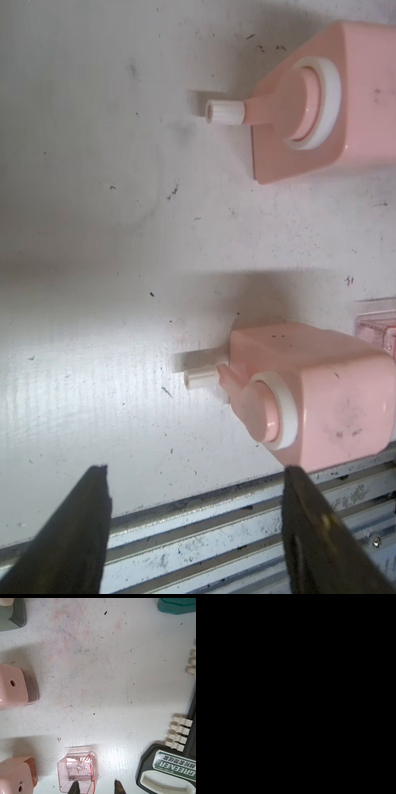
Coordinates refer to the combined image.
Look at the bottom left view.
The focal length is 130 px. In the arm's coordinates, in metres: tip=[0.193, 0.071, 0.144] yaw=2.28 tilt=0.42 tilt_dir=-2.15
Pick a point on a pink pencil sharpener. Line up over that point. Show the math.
Pink pencil sharpener: pixel (1, 789)
Spot straight below the gripper: (105, 740)
Offset right in the picture ≈ -0.135 m
Offset up in the picture ≈ -0.049 m
Picture right, in the arm's axes = (cos(yaw), sin(yaw)) = (cos(2.28), sin(2.28)) = (-0.651, 0.759)
Picture up, in the arm's axes = (-sin(yaw), cos(yaw)) = (-0.759, -0.651)
Move = offset right × picture right + offset up × picture up = -0.135 × (-0.651, 0.759) + (-0.049) × (-0.759, -0.651) = (0.125, -0.071) m
Target = tip + move = (0.193, 0.071) + (0.125, -0.071) = (0.318, 0.000) m
Distance to move = √(0.125² + (-0.071)²) = 0.144 m
Lined up before the move (within 0.02 m)? 0.144 ≥ 0.02, so no
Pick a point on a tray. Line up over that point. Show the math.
Tray: pixel (78, 775)
Spot straight below the gripper: (105, 740)
Offset right in the picture ≈ -0.047 m
Offset up in the picture ≈ -0.060 m
Picture right, in the arm's axes = (cos(yaw), sin(yaw)) = (cos(2.28), sin(2.28)) = (-0.651, 0.759)
Picture up, in the arm's axes = (-sin(yaw), cos(yaw)) = (-0.759, -0.651)
Move = offset right × picture right + offset up × picture up = -0.047 × (-0.651, 0.759) + (-0.060) × (-0.759, -0.651) = (0.076, 0.003) m
Target = tip + move = (0.193, 0.071) + (0.076, 0.003) = (0.269, 0.074) m
Distance to move = √(0.076² + 0.003²) = 0.076 m
Lined up before the move (within 0.02 m)? 0.076 ≥ 0.02, so no
